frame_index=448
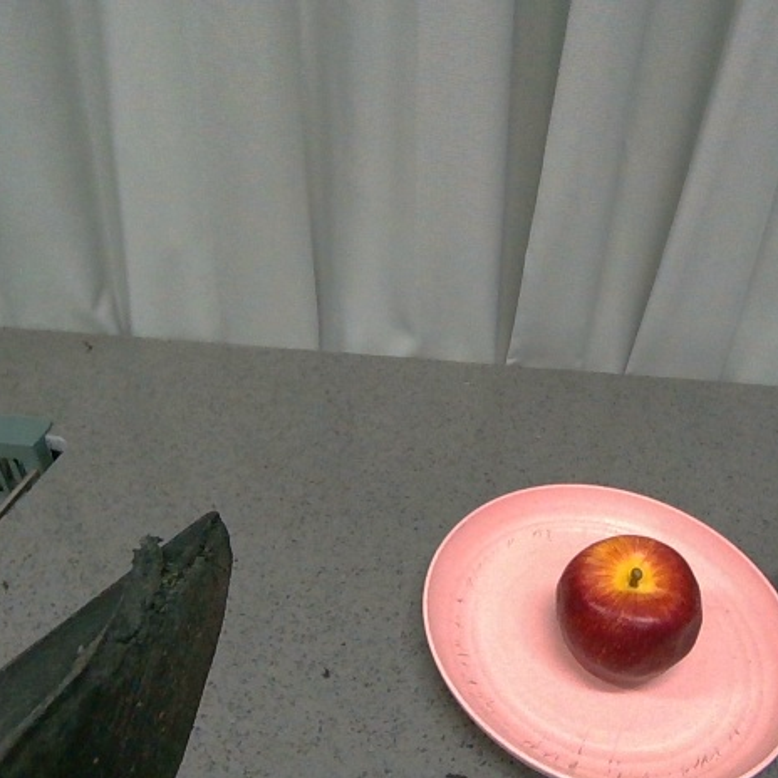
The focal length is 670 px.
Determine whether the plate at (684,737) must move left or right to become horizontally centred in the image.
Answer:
Left.
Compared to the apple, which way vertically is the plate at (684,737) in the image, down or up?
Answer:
Down.
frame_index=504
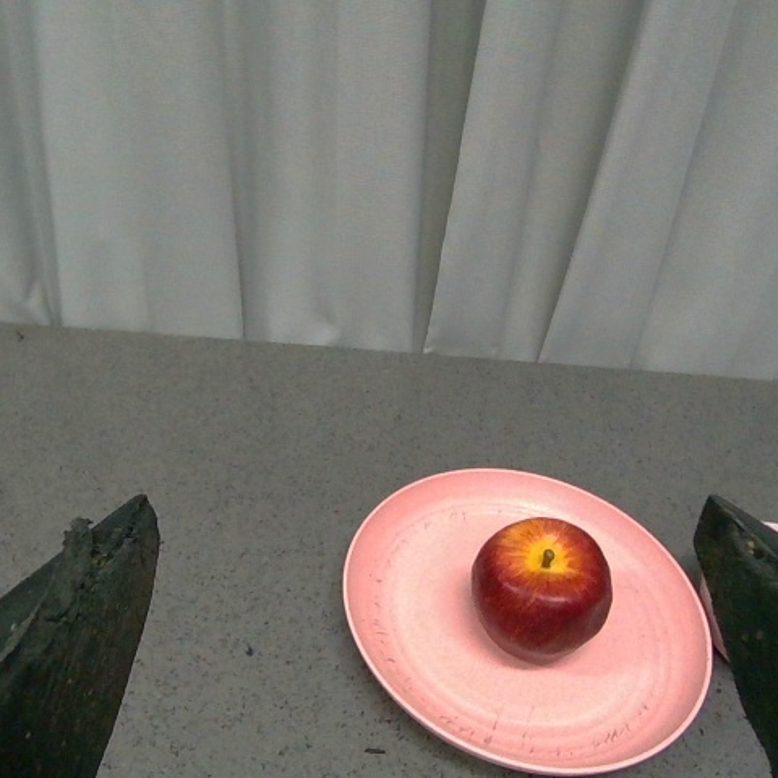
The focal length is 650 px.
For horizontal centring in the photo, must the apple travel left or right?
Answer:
Left.
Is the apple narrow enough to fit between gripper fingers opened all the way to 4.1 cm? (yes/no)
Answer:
No.
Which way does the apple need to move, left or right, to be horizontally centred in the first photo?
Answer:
Left.
